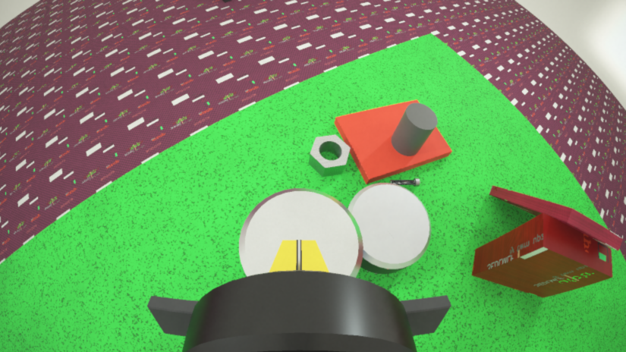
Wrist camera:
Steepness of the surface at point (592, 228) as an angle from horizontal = 36°
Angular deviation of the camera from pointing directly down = 29°
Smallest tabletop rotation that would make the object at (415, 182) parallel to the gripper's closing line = 2°
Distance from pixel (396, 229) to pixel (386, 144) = 4 inches
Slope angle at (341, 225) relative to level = 0°
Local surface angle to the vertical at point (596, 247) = 90°
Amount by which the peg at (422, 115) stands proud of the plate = 2 inches
